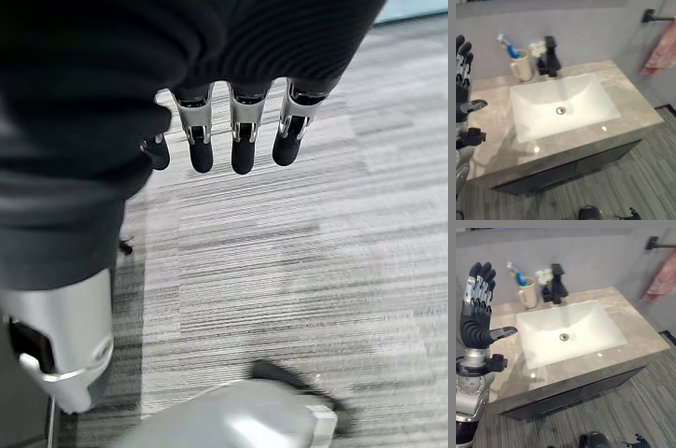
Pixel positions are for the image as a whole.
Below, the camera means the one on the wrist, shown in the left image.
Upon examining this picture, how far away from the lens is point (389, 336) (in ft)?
1.736

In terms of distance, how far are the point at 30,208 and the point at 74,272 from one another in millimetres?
17

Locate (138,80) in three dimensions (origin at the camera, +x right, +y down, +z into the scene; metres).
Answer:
(-0.018, -0.030, 0.064)

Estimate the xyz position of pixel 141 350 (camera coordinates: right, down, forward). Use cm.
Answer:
(-17.0, 26.1, 59.2)

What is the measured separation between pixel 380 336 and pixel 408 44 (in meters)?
0.752

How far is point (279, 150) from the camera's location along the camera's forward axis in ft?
0.514

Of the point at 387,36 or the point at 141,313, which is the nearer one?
the point at 141,313

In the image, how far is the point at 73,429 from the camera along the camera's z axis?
21.61 inches

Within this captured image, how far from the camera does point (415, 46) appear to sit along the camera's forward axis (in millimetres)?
793

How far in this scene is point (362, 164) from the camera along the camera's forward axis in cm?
68.4

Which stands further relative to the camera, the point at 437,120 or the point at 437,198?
the point at 437,120

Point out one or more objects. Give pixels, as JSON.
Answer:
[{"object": "striped floor", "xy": [382, 242]}]

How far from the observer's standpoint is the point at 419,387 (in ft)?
1.605

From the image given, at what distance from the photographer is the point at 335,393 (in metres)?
0.505

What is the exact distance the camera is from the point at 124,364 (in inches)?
23.03

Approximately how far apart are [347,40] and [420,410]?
1.996 feet

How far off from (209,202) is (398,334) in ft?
1.539

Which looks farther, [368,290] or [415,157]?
[415,157]
